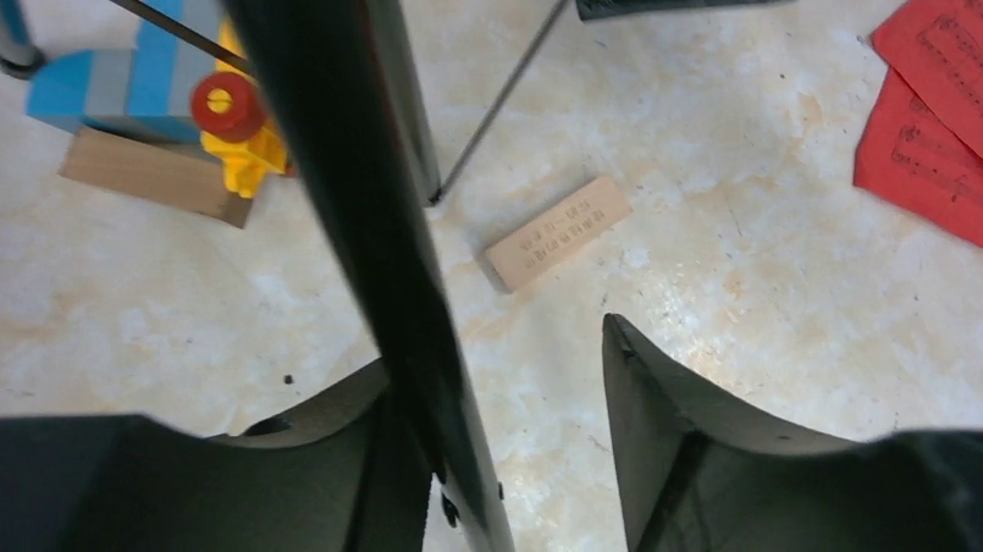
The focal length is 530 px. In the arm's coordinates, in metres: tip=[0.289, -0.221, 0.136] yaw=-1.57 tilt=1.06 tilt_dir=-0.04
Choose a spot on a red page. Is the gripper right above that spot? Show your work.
Red page: pixel (918, 167)
Spot straight below the gripper: (505, 342)
Gap right in the image: about 0.235 m
Gap up in the image: about 0.100 m
Image right, in the arm's axes = (cos(yaw), sin(yaw)) = (cos(-1.57), sin(-1.57)) = (0.001, -1.000)
Image up, in the arm's axes = (-sin(yaw), cos(yaw)) = (1.000, 0.001)
Move = gap right * image right + gap up * image up = 0.235 * (0.001, -1.000) + 0.100 * (1.000, 0.001) = (0.100, -0.235) m
Target = tip + move = (0.289, -0.221) + (0.100, -0.235) = (0.389, -0.456) m
Distance to move = sqrt(0.100^2 + (-0.235)^2) = 0.255 m
Lined up (within 0.02 m)? 0.255 >= 0.02, so no
